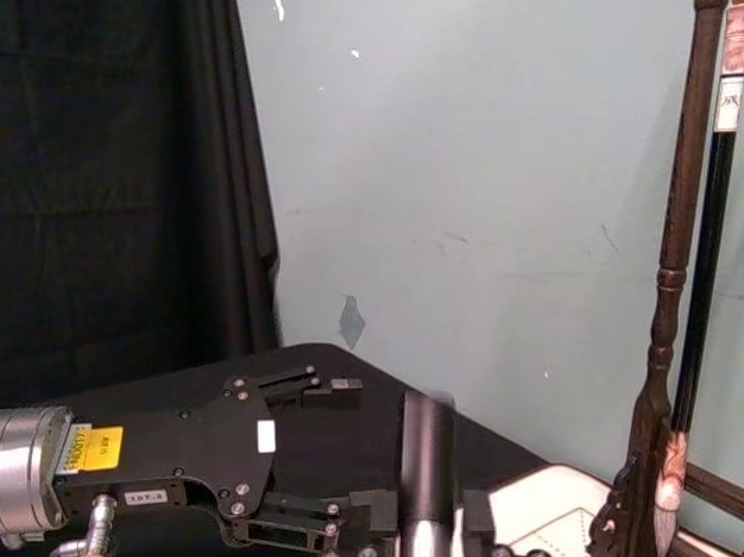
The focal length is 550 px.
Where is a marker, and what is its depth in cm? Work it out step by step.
Position in the image: (427, 487)
Edges: (400, 505), (455, 507)
Apparent size = sqrt((455 - 400)^2 + (507 - 505)^2) = 55 px
Real size ≈ 1.6 cm
Distance = focal length * real size / apparent size = 550 * 1.6 / 55 = 16.0 cm
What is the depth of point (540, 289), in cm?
46.5
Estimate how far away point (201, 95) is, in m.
0.788
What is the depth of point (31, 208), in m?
0.729
